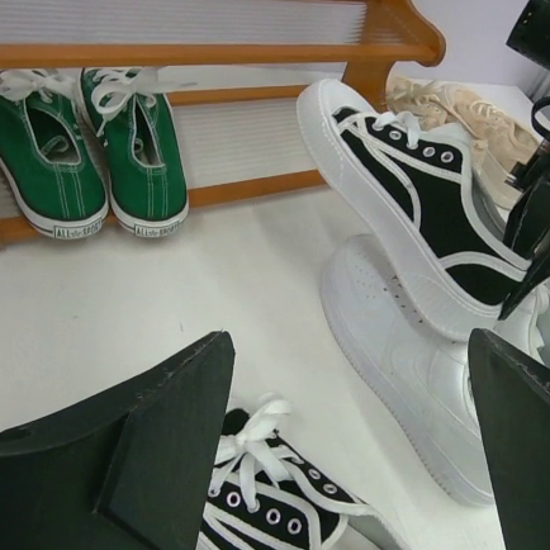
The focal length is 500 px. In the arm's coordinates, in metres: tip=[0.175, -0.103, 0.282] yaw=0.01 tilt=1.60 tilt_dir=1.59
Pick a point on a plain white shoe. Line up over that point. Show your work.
Plain white shoe: at (411, 366)
Where the gripper would land: (247, 530)
Offset right in the image ≈ 0.118 m
Offset up in the image ≈ 0.138 m
Image right, in the arm's axes = (cos(yaw), sin(yaw)) = (cos(0.01), sin(0.01)) = (1.000, 0.010)
Image up, in the arm's axes = (-sin(yaw), cos(yaw)) = (-0.010, 1.000)
Move = offset right · image right + offset up · image up = 0.118 · (1.000, 0.010) + 0.138 · (-0.010, 1.000) = (0.117, 0.139) m
New position = tip + move = (0.175, -0.103) + (0.117, 0.139) = (0.292, 0.036) m
Distance to move = √(0.117² + 0.139²) = 0.182 m
Lined up before moving (within 0.02 m)? 0.182 ≥ 0.02, so no
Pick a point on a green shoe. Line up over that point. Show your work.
Green shoe: at (19, 108)
Where the gripper would land: (247, 530)
Offset right in the image ≈ -0.244 m
Offset up in the image ≈ 0.297 m
Image right, in the arm's axes = (cos(yaw), sin(yaw)) = (cos(0.01), sin(0.01)) = (1.000, 0.010)
Image up, in the arm's axes = (-sin(yaw), cos(yaw)) = (-0.010, 1.000)
Move = offset right · image right + offset up · image up = -0.244 · (1.000, 0.010) + 0.297 · (-0.010, 1.000) = (-0.247, 0.295) m
New position = tip + move = (0.175, -0.103) + (-0.247, 0.295) = (-0.072, 0.192) m
Distance to move = √((-0.247)² + 0.295²) = 0.385 m
Lined up before moving (within 0.02 m)? 0.385 ≥ 0.02, so no
